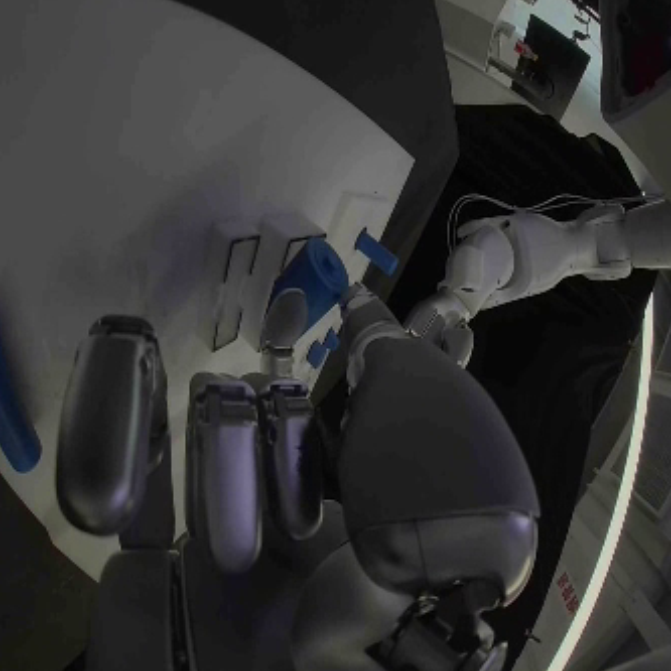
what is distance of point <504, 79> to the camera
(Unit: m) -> 1.092
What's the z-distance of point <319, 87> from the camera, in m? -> 0.119
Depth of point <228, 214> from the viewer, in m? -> 0.115
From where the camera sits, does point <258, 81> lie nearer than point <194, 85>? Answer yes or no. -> No
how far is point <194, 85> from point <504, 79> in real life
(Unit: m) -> 1.773
